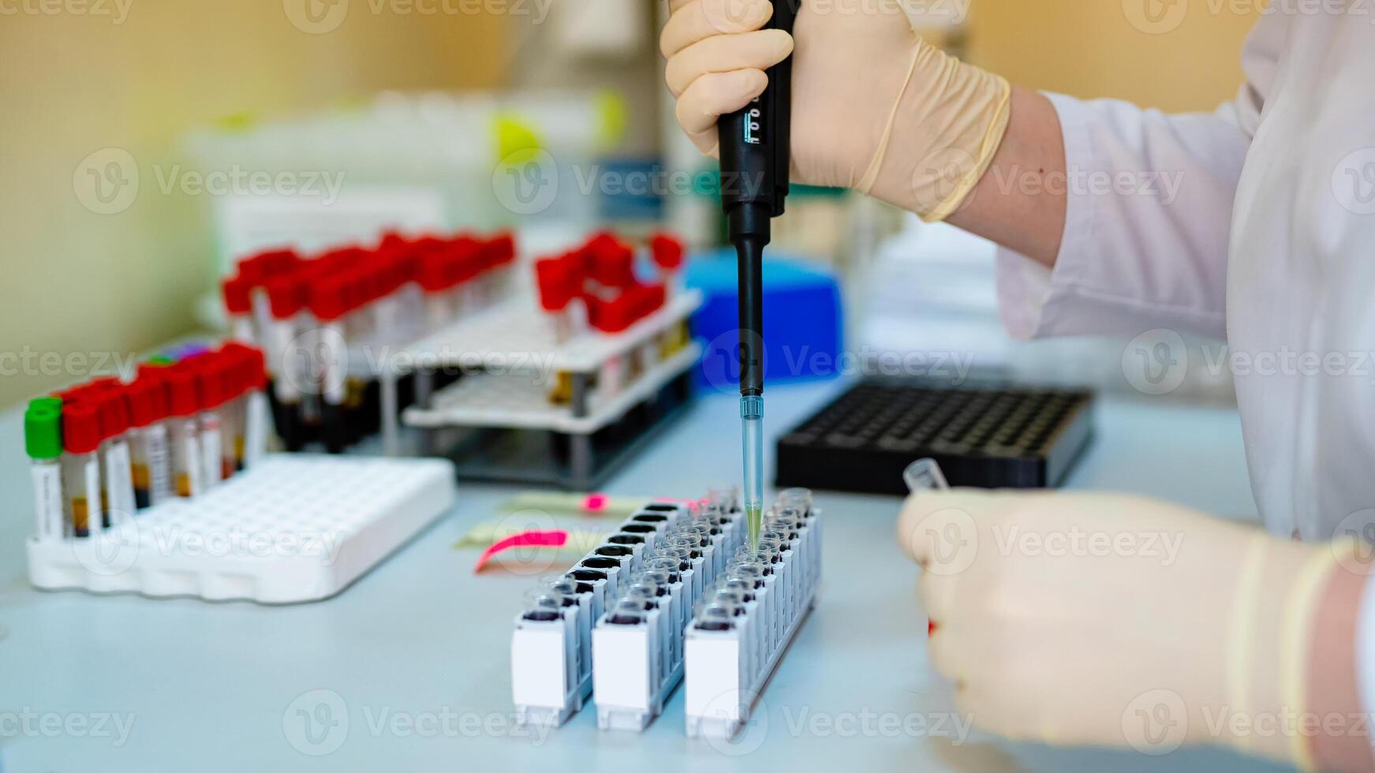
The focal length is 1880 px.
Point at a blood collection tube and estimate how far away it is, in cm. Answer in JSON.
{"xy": [330, 359], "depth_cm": 102.1}
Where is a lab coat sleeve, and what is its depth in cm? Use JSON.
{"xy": [1143, 214], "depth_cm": 90.9}
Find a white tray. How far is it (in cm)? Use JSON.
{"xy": [259, 532], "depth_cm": 86.7}
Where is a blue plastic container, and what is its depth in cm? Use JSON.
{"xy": [784, 321], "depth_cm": 121.6}
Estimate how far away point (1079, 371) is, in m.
1.22
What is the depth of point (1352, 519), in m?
0.78
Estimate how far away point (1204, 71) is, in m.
1.45
